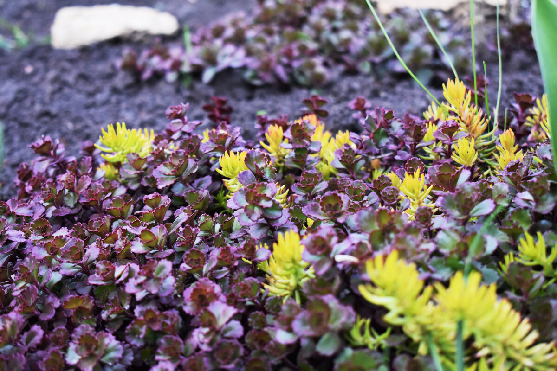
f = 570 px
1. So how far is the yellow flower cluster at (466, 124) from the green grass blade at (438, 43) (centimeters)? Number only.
6.2
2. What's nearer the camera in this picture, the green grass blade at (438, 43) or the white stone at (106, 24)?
green grass blade
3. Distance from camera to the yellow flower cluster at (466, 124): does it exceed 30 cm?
Yep.
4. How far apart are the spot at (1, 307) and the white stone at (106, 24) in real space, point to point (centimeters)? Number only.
56.1
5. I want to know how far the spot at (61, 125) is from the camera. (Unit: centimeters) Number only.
63.7
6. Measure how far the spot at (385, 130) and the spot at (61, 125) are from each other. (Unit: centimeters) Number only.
39.0
